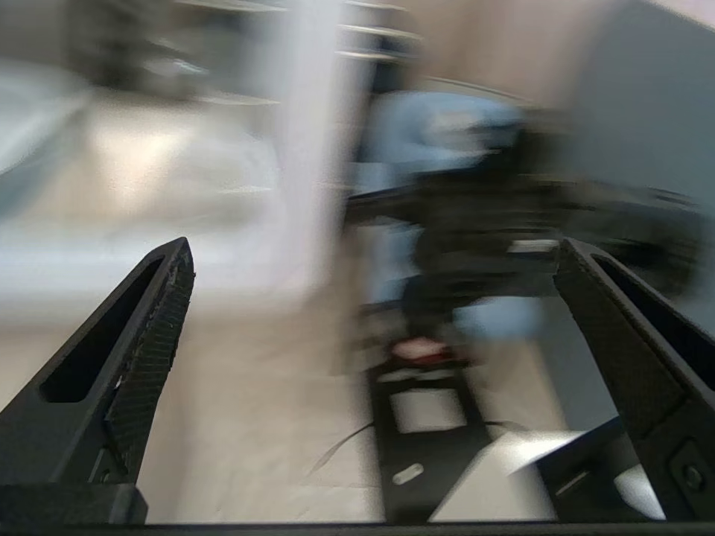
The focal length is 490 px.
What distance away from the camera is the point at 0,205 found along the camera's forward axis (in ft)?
1.707

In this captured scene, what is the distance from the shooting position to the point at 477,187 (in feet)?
1.649

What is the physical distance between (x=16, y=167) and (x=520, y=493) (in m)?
0.608

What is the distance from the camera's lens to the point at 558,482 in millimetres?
260

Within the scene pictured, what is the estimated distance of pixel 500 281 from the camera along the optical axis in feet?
1.780

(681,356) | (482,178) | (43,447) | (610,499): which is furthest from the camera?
(482,178)

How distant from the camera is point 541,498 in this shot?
26.4cm

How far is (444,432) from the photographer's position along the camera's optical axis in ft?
1.822

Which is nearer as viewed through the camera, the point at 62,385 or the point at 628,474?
the point at 62,385

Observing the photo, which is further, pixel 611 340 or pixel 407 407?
pixel 407 407

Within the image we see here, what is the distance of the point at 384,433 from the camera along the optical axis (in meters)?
0.553

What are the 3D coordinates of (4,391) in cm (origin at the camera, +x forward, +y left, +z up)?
(38.5, 29.3, -10.2)

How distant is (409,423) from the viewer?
0.560m

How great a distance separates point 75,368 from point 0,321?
457mm

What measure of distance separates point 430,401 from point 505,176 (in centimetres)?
27.2

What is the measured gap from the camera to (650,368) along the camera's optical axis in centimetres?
8.7

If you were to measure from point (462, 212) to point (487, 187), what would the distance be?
3.6 centimetres

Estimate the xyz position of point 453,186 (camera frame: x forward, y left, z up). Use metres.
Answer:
(0.503, -0.096, 0.084)

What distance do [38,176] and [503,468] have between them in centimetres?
60.4

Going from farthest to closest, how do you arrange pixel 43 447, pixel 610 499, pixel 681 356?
pixel 610 499, pixel 681 356, pixel 43 447

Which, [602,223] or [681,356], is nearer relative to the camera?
[681,356]

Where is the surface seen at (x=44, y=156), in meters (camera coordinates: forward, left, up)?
(0.588, 0.393, 0.140)

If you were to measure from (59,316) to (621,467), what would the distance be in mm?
473
